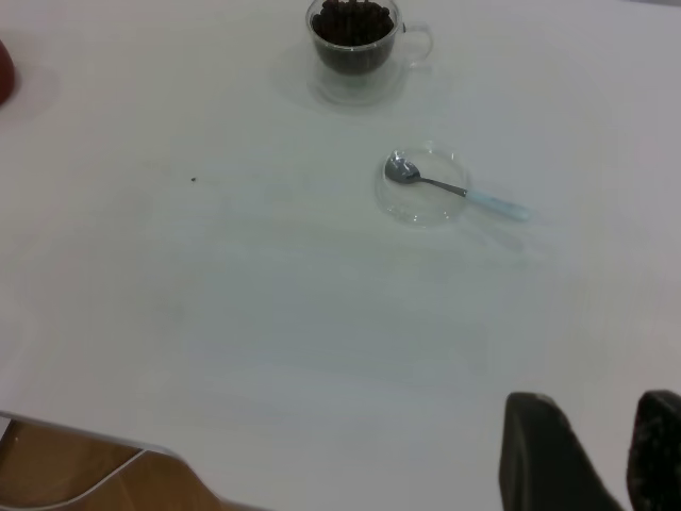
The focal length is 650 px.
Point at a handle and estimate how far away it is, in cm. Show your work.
Pixel: (504, 208)
Opposite edges: (466, 195), (529, 216)
Size in the image = √((529 − 466)² + (216 − 195)²) = 66 px
Actual size ≈ 5.7 cm
Depth = focal length × actual size / size in the image = 650 × 5.7 / 66 = 56.1 cm
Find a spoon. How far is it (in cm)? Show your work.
Pixel: (400, 170)
Opposite edges: (386, 162), (520, 221)
Size in the image = √((520 − 386)² + (221 − 162)²) = 146 px
Actual size ≈ 13.0 cm
Depth = focal length × actual size / size in the image = 650 × 13.0 / 146 = 57.9 cm
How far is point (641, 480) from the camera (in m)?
0.126
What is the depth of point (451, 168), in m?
0.590
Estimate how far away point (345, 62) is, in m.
0.594
